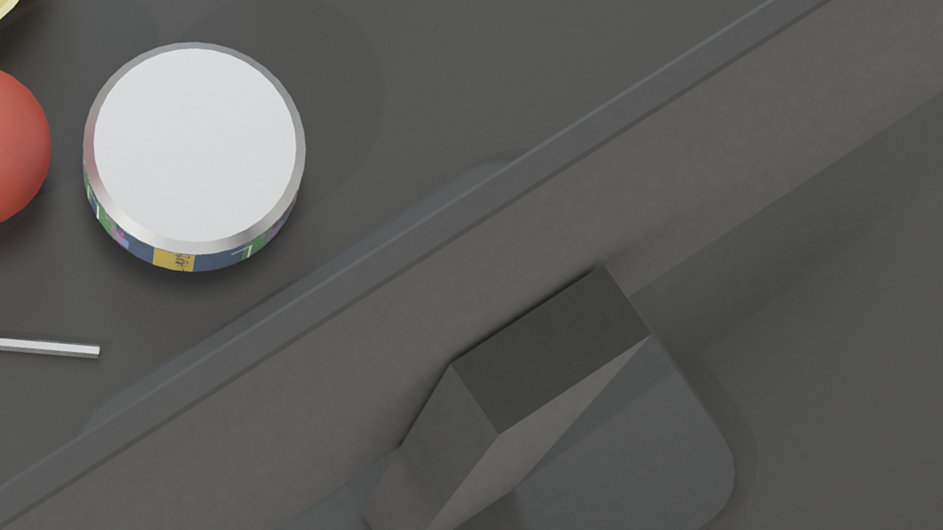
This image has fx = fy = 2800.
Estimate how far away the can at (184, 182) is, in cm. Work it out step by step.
Physical size ≈ 8.8 cm
Edges: (161, 266), (222, 46)
Apparent size = √((222 - 161)² + (266 - 46)²) = 228 px
Distance = focal length × physical size / apparent size = 2800 × 8.8 / 228 = 108.1 cm
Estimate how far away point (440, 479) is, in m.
0.91
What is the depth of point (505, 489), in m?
1.06
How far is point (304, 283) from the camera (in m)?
1.09
